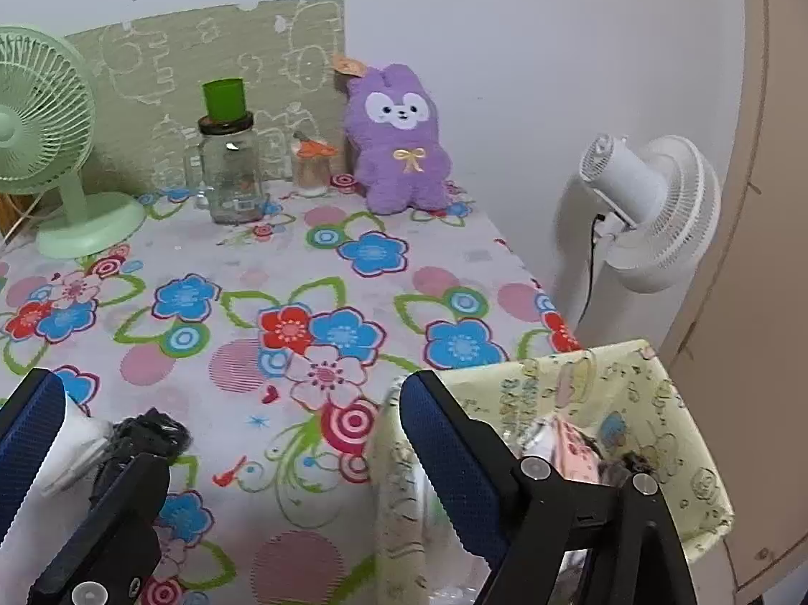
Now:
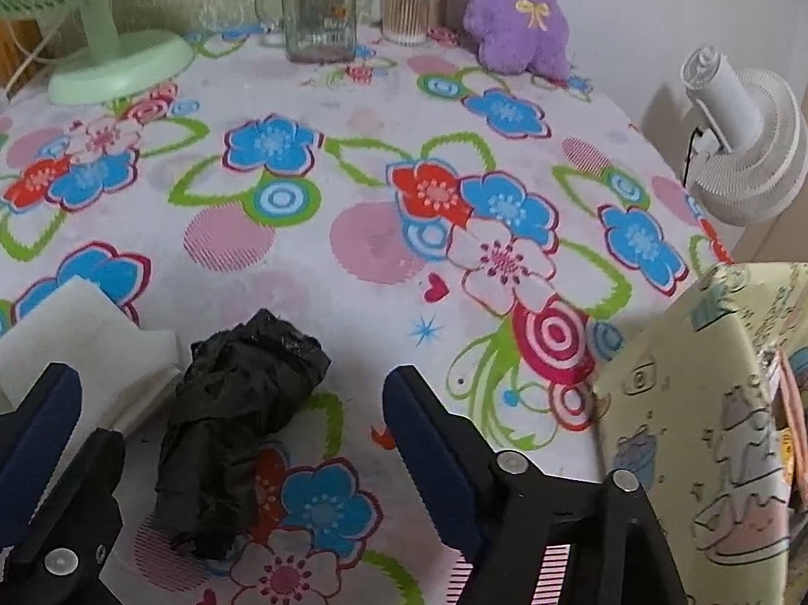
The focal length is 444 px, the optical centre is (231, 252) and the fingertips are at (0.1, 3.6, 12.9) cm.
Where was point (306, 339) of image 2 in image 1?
[176, 425]
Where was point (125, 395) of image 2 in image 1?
[76, 450]
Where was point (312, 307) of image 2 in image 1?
[190, 407]
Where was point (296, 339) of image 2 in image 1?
[170, 424]
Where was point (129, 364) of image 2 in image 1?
[81, 435]
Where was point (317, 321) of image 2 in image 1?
[191, 416]
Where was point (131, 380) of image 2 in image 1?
[81, 443]
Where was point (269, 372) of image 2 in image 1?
[148, 442]
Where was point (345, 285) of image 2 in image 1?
[212, 394]
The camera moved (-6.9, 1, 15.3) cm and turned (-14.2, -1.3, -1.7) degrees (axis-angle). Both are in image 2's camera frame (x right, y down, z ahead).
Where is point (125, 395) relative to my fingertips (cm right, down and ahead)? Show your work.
Match in image 1: (76, 450)
Lens distortion: too large to triangulate
Depth by eye ≈ 17.0 cm
Right of the camera ≈ -4.3 cm
Down from the camera ≈ 5.8 cm
Offset = (right, down, depth) - fingertips = (-4.3, 5.8, 17.0) - (0.1, 3.6, 12.9) = (-4.4, 2.2, 4.1) cm
Between the fingers? no
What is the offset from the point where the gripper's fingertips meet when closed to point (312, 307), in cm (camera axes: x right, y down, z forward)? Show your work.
Match in image 1: (190, 407)
Lens distortion: small
Without the rotation = (190, 407) rotated by (14.2, 1.3, 1.7) degrees = (199, 290)
Shift in x = 199 - 312 = -113 px
Pixels from centre = 199 - 231 = -32 px
Depth = (focal length · move right - pixels from centre · move ahead) / shift = (444 · (-6.9) - (-32) · 15.3) / (-113) = (-3063.6 - (-489.6)) / (-113) = -2574 / (-113) = 22.8 cm
Right of the camera = (x - centre x) · depth / focal length = (312 - 231) · 22.8 / 444 = 4.2 cm
Down from the camera = (y - centre y) · depth / focal length = (307 - 252) · 22.8 / 444 = 2.8 cm
Offset = (right, down, depth) - fingertips = (4.2, 2.8, 22.8) - (0.1, 3.6, 12.9) = (4.1, -0.8, 9.9) cm
Between the fingers? no
